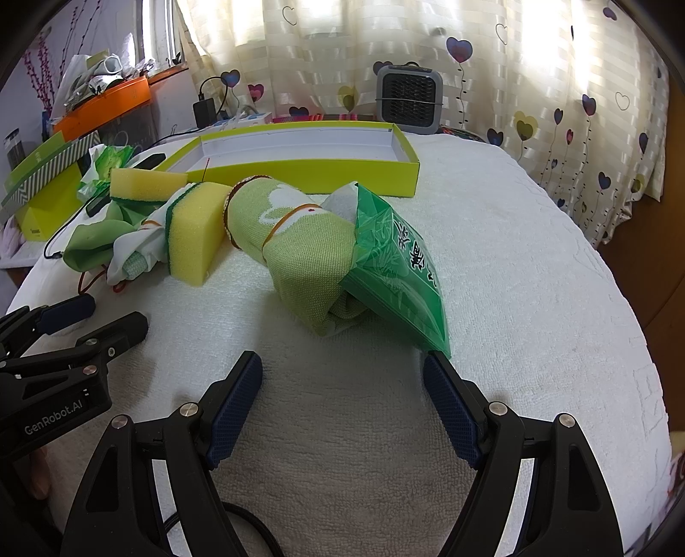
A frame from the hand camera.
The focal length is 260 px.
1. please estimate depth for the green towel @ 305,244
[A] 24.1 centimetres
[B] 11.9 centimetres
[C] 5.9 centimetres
B
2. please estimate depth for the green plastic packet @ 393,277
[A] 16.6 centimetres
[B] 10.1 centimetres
B
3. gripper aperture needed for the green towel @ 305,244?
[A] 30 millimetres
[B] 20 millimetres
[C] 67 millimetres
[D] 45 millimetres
D
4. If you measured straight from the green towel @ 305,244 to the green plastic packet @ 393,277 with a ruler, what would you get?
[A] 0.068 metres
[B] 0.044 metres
B
